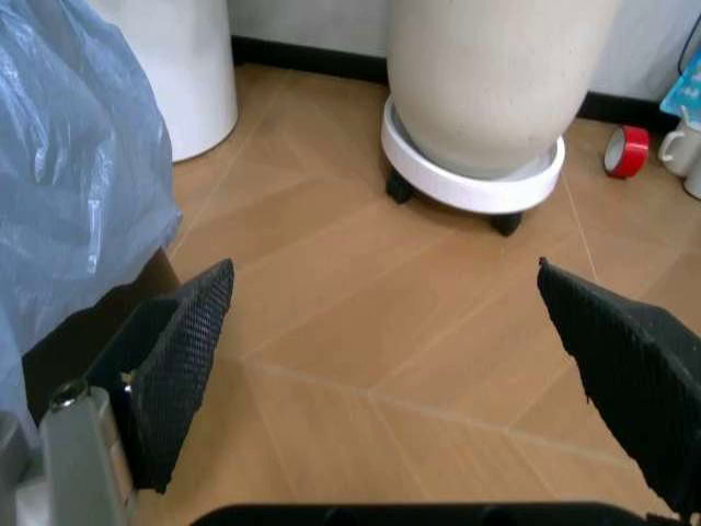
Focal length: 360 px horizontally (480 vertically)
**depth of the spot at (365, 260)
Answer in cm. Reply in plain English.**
Its depth is about 68.3 cm.

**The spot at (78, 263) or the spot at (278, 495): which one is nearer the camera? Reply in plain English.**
Closer: the spot at (78, 263)

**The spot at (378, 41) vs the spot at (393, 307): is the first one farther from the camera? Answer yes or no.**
yes

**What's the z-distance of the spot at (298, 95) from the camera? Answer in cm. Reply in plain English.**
It's about 104.4 cm away.

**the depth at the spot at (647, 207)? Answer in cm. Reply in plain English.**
The depth is 81.1 cm.

